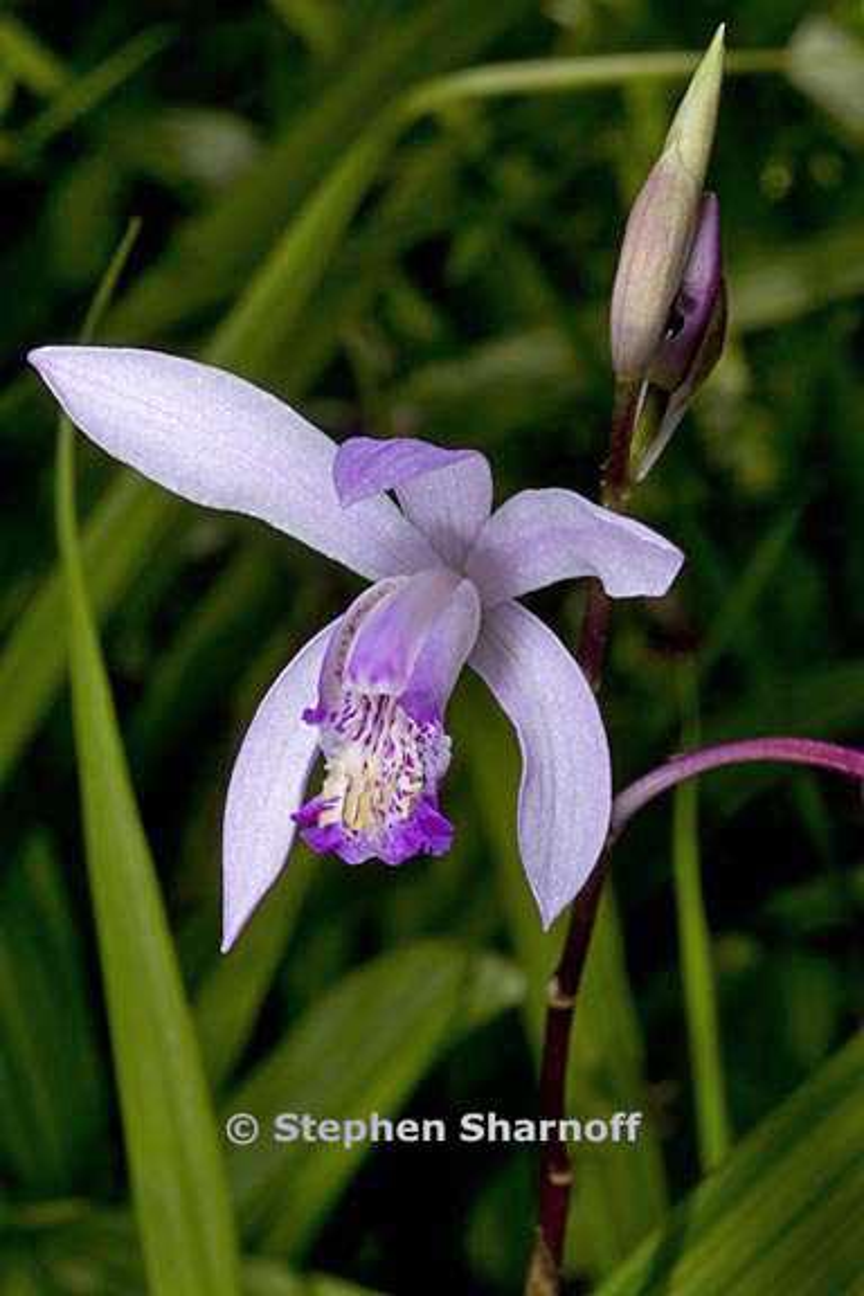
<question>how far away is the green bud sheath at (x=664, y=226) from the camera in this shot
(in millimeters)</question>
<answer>199 millimeters</answer>
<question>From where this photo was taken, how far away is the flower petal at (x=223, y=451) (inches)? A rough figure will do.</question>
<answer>8 inches</answer>
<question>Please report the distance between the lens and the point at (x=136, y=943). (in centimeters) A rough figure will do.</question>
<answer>25 centimeters</answer>
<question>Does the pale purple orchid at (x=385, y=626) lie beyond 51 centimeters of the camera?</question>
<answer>Nope</answer>
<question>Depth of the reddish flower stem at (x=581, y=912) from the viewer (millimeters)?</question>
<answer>217 millimeters</answer>
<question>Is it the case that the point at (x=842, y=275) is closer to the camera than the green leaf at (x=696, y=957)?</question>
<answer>Nope</answer>
